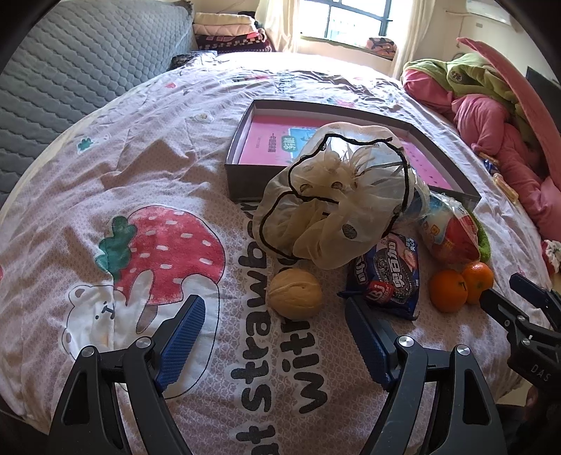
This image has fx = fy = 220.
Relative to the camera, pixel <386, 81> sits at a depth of 69.1 centimetres.
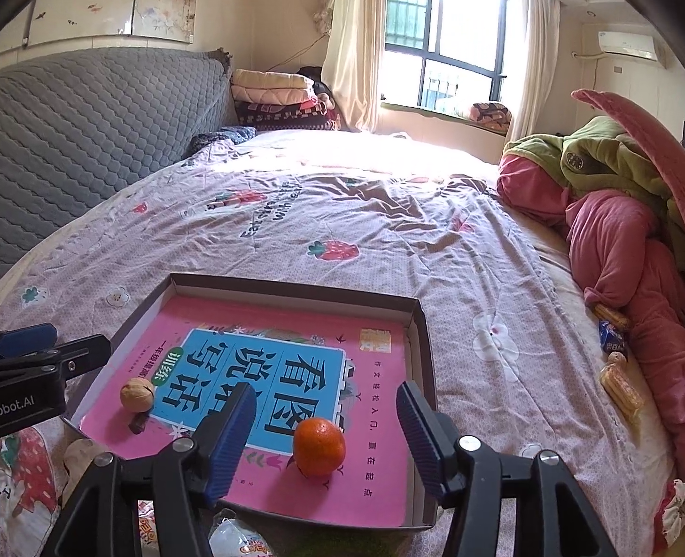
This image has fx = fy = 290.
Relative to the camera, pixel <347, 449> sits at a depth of 18.6 centimetres.
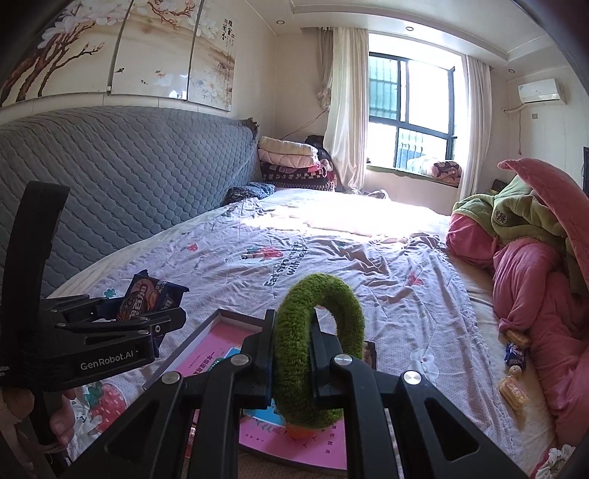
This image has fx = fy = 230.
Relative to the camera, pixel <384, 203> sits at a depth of 136.9 centimetres.
